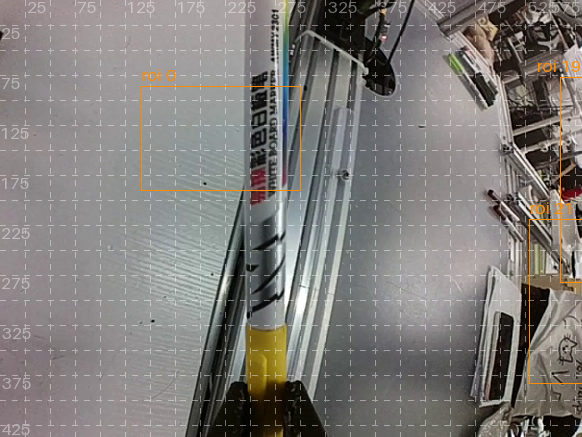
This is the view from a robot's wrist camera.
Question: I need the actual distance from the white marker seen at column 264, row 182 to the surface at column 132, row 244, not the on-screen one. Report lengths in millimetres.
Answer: 205mm

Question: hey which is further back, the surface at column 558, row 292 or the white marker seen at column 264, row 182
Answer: the surface at column 558, row 292

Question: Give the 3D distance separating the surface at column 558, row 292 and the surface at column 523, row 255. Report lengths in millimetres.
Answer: 320mm

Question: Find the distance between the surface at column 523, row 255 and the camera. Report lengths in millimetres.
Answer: 631mm

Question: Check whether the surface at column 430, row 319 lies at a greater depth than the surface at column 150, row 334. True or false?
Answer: true

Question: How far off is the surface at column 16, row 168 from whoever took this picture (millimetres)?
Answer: 202mm

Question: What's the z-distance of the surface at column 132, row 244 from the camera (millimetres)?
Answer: 245mm

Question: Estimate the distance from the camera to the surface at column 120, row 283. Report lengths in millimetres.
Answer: 236mm

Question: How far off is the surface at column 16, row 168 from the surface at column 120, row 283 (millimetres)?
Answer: 121mm

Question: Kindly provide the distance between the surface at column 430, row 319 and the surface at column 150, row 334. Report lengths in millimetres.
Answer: 332mm

